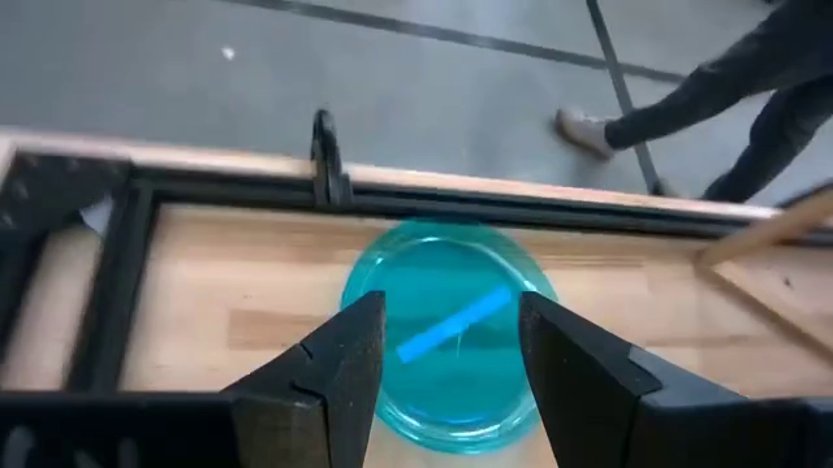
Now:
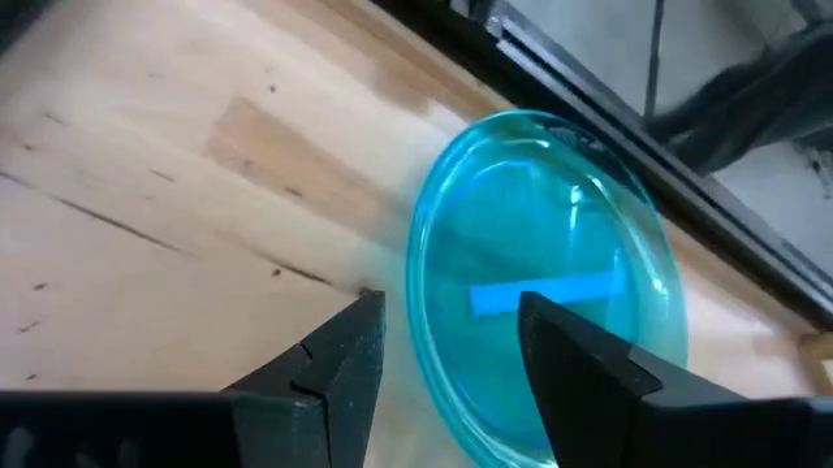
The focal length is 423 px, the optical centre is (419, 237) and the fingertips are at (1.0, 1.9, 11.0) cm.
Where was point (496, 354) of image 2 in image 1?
[434, 381]
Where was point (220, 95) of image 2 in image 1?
[222, 314]
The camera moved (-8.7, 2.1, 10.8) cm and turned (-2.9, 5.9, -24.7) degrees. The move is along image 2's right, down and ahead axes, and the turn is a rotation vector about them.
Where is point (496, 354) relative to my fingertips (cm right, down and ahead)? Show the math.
In image 1: (434, 381)
Lens distortion: small
Corrected for the turn = (434, 381) rotated by (2.9, -5.9, 24.7) degrees = (335, 343)
Disparity in x = 335 - 496 = -161 px
Pixels from centre = 335 - 419 = -84 px
Depth = (focal length · move right - pixels from centre · move ahead) / disparity = (423 · (-8.7) - (-84) · 10.8) / (-161) = (-3680.1 - (-907.2)) / (-161) = -2772.9 / (-161) = 17.2 cm
Right of the camera = (x - centre x) · depth / focal length = (496 - 419) · 17.2 / 423 = 3.1 cm
Down from the camera = (y - centre y) · depth / focal length = (354 - 237) · 17.2 / 423 = 4.8 cm
From the fingertips = (right, down, depth) - fingertips = (3.1, 4.8, 17.2) - (1.0, 1.9, 11.0) = (2.1, 2.9, 6.2) cm
Would the fingertips close on that exact spot? no
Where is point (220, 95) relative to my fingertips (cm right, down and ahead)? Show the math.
In image 1: (222, 314)
Lens distortion: small
Corrected for the turn = (222, 314) rotated by (2.9, -5.9, 24.7) degrees = (157, 193)
Disparity in y = 193 - 95 = 98 px
Pixels from centre = 193 - 237 = -44 px
Depth = (focal length · move down - pixels from centre · move ahead) / disparity = (423 · 2.1 - (-44) · 10.8) / 98 = (888.3 - (-475.2)) / 98 = 1363.5 / 98 = 13.9 cm
Right of the camera = (x - centre x) · depth / focal length = (220 - 419) · 13.9 / 423 = -6.5 cm
Down from the camera = (y - centre y) · depth / focal length = (95 - 237) · 13.9 / 423 = -4.7 cm
From the fingertips = (right, down, depth) - fingertips = (-6.5, -4.7, 13.9) - (1.0, 1.9, 11.0) = (-7.5, -6.6, 2.9) cm
Would the fingertips close on that exact spot? no
